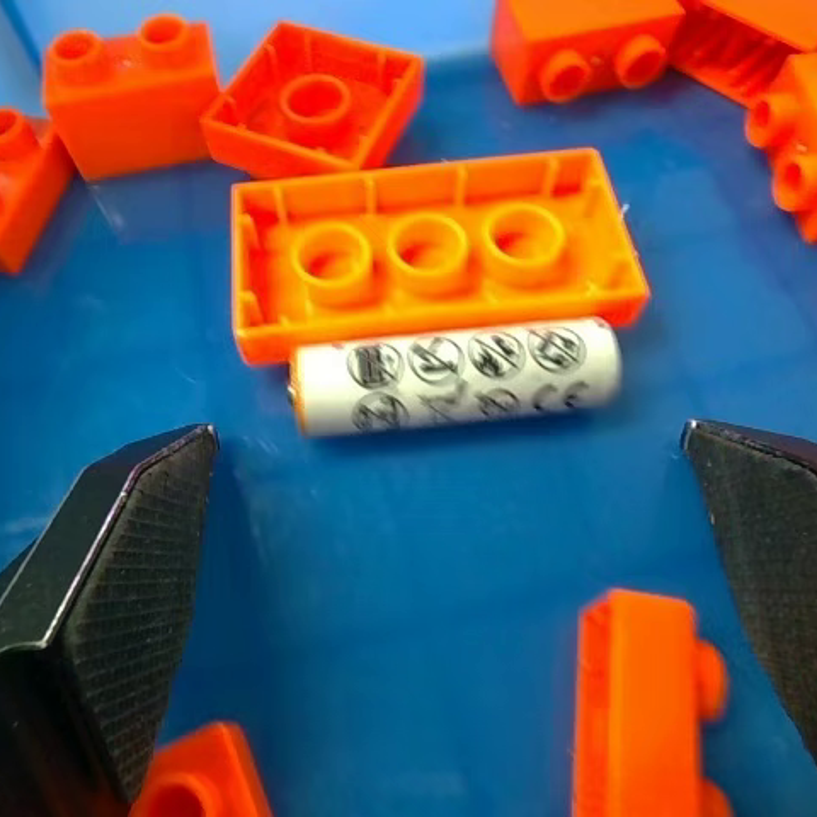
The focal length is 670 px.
> What are the coordinates, in inches, of the battery in a camera-centered frame with axes x right, y down, z forward?
(1.1, -0.2, 3.9)
